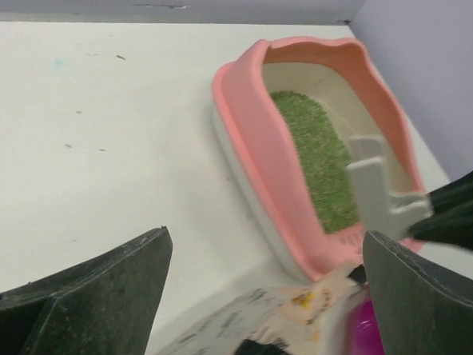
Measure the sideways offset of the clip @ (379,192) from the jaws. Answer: 2.5 inches right.
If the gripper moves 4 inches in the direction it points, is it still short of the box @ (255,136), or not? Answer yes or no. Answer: Yes.
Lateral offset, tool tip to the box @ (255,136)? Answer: 1.1 inches left.
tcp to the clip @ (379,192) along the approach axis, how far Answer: 1.9 inches.
